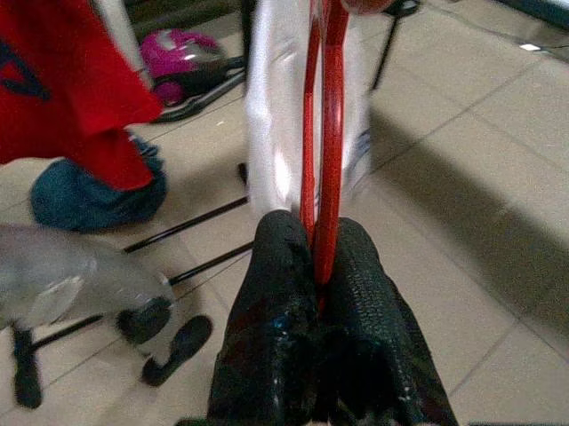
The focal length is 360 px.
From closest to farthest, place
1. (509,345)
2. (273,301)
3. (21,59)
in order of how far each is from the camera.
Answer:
1. (273,301)
2. (21,59)
3. (509,345)

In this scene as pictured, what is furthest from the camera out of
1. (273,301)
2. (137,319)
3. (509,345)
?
(509,345)

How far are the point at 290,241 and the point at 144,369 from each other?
817 mm

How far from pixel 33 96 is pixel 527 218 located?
116.7cm

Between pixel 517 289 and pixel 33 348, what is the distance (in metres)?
1.16

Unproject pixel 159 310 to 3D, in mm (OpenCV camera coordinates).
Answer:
(-188, 146, 548)

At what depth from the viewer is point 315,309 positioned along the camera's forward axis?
0.06 meters

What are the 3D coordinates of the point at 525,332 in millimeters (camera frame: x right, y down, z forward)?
(582, 282, 859)

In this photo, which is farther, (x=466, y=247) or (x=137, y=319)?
(x=466, y=247)

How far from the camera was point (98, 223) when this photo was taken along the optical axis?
97.2 centimetres

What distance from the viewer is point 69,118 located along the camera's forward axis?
1.447 ft

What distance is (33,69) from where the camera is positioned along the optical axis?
399mm

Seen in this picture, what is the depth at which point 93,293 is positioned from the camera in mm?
438

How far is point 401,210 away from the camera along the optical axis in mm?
1027

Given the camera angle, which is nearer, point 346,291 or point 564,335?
point 346,291

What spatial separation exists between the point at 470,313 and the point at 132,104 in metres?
0.87

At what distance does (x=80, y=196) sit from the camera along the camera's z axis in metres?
0.99

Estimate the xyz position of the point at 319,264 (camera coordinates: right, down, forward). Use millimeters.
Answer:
(7, 10, 70)

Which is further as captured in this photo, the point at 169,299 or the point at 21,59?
the point at 169,299

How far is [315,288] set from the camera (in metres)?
0.07

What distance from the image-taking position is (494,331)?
2.818 ft

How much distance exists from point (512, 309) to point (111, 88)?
980mm

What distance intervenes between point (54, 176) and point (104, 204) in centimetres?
20.1
